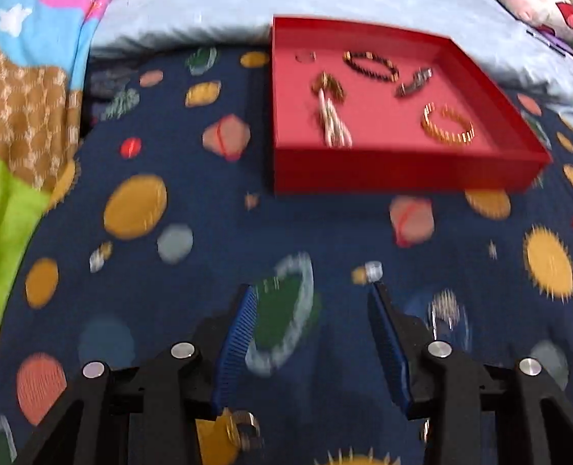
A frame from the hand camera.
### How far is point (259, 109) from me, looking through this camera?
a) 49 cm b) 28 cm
b) 28 cm

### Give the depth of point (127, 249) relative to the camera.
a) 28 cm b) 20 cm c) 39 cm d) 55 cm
b) 20 cm

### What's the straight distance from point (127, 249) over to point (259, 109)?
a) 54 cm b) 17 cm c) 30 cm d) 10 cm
b) 17 cm

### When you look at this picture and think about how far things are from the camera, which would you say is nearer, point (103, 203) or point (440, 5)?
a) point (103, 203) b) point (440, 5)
a) point (103, 203)

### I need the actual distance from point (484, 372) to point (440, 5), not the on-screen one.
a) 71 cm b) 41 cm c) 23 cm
a) 71 cm

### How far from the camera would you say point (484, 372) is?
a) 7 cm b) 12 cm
a) 7 cm

